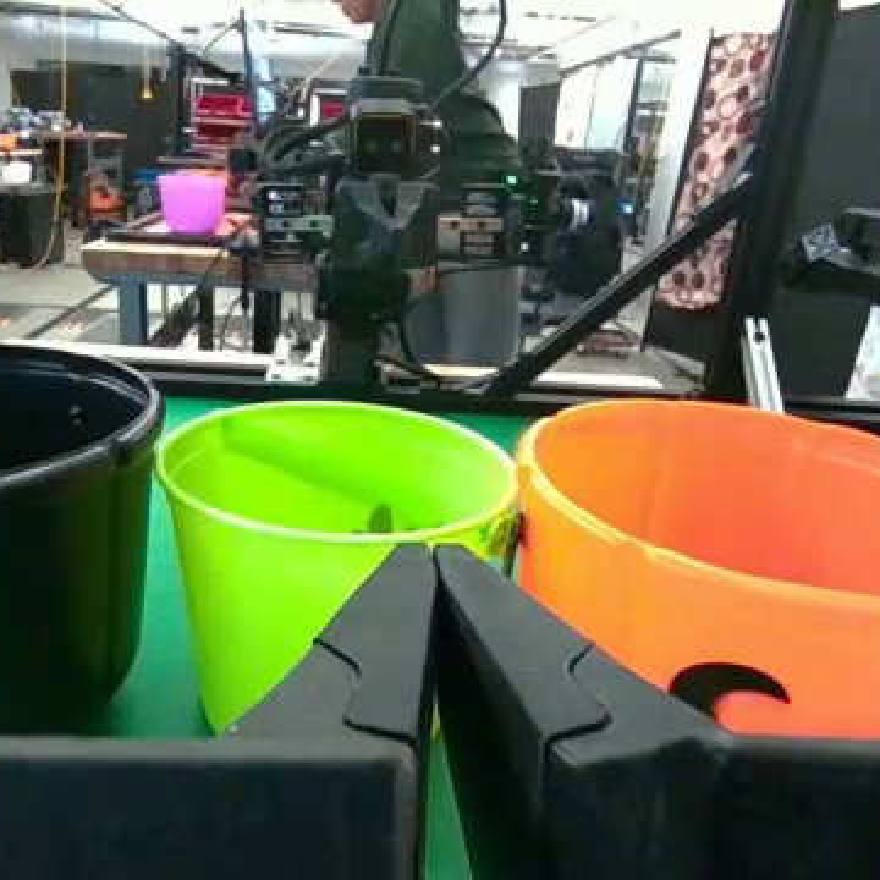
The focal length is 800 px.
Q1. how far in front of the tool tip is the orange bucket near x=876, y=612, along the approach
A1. About 7.7 cm along the axis.

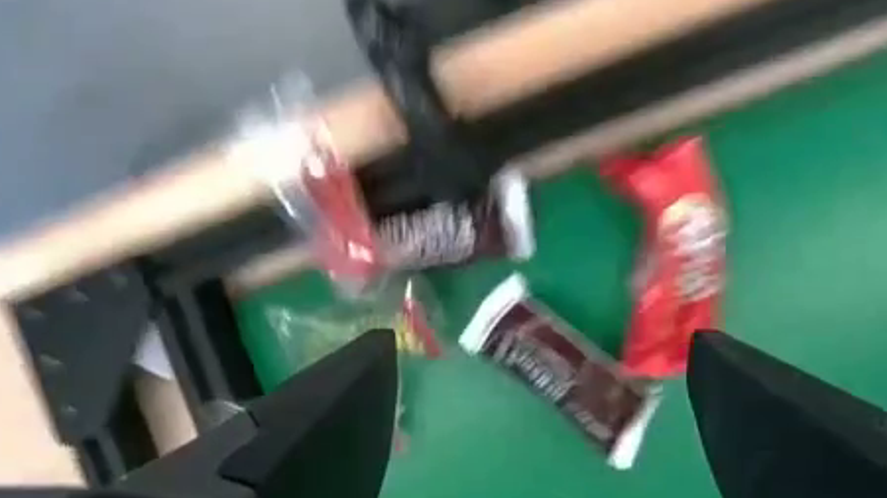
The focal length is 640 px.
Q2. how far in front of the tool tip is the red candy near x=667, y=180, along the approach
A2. About 10.7 cm along the axis.

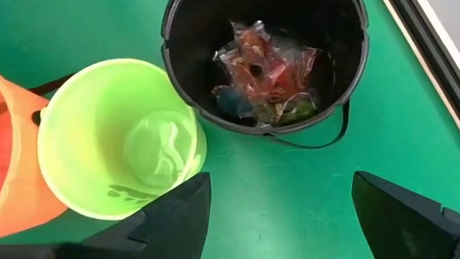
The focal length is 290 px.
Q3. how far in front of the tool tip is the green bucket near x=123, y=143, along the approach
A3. About 24.3 cm along the axis.

